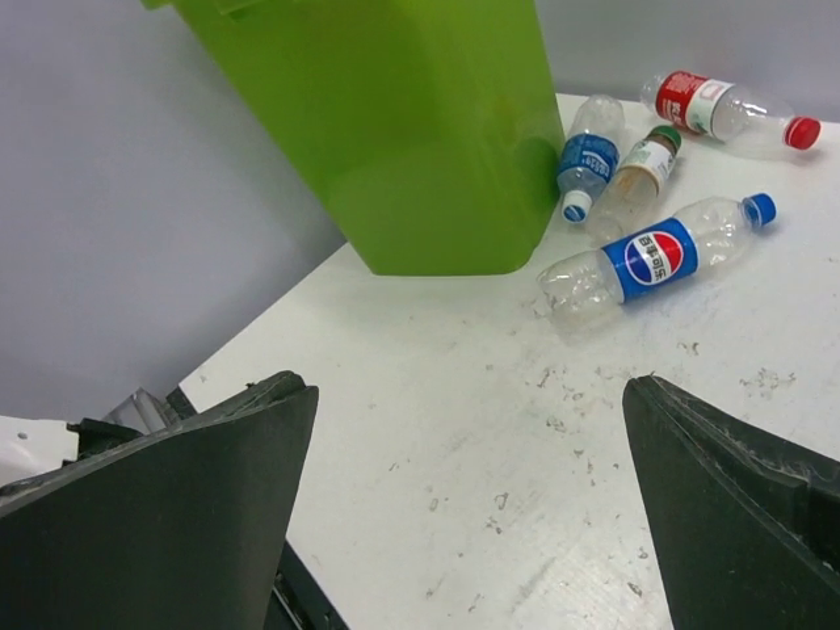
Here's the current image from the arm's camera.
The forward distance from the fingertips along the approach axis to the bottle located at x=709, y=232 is 0.310 meters.
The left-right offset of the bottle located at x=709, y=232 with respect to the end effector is 0.215 meters right.
